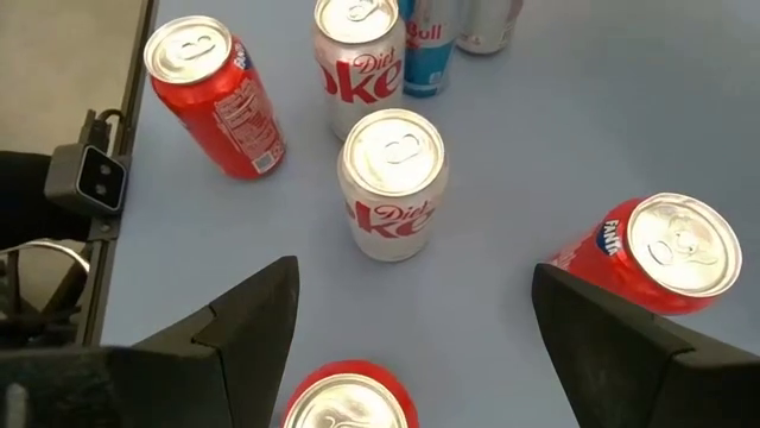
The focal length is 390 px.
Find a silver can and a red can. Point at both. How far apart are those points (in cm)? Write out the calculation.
Silver can: at (392, 158), depth ≈ 21.1 cm
Red can: at (204, 76), depth ≈ 23.4 cm
Gap across the image ≈ 12.7 cm
Depth gap = 23.4 − 21.1 = 2.3 cm
Straight-line distance = √(gap across the image² + depth gap²) = √(12.7² + 2.3²) = 12.9 cm
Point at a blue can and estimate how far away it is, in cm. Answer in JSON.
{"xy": [431, 37], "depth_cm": 30.3}
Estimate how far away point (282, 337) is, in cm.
8.9
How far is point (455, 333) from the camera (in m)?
0.290
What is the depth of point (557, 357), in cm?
9.3
